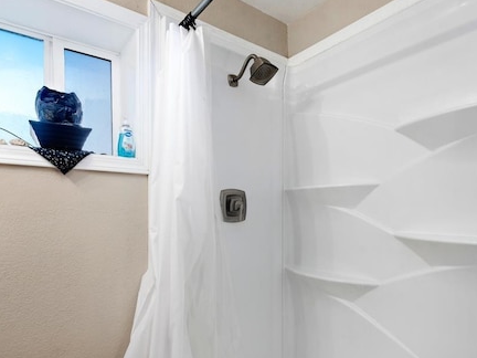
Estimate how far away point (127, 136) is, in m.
1.17
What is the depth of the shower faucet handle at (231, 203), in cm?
147.8
